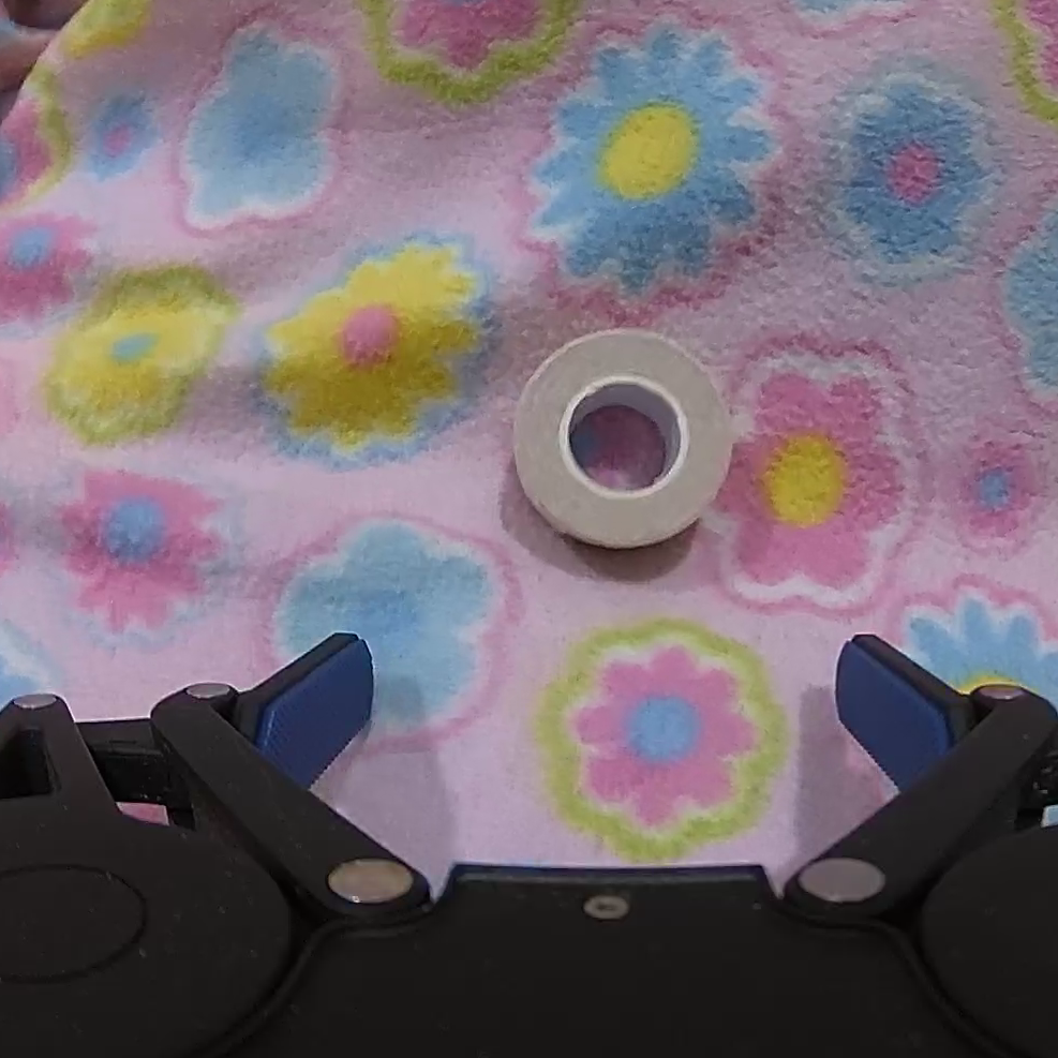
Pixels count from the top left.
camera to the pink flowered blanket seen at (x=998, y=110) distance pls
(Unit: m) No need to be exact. Somewhere near 0.18 meters.
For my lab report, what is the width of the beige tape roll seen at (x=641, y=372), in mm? Something like 49 millimeters.
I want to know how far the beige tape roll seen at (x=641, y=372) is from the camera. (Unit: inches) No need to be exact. It's 7 inches away.
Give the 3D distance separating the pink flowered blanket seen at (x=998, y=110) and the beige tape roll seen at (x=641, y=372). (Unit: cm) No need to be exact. Looks like 12 centimeters.
